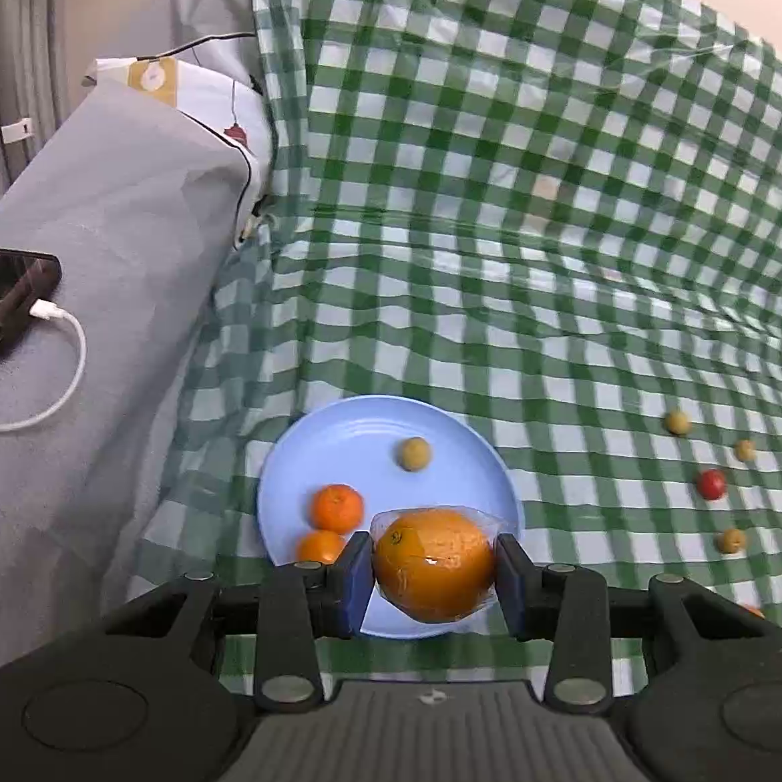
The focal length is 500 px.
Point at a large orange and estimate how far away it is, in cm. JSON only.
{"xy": [433, 561], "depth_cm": 12.2}
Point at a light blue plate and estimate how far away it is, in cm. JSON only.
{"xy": [348, 441], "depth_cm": 38.8}
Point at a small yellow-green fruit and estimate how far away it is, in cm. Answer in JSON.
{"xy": [415, 453], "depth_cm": 38.4}
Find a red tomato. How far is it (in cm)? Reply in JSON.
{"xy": [711, 483], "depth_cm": 45.4}
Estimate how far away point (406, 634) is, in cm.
29.8
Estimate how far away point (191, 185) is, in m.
0.338
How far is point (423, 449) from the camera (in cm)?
38.6
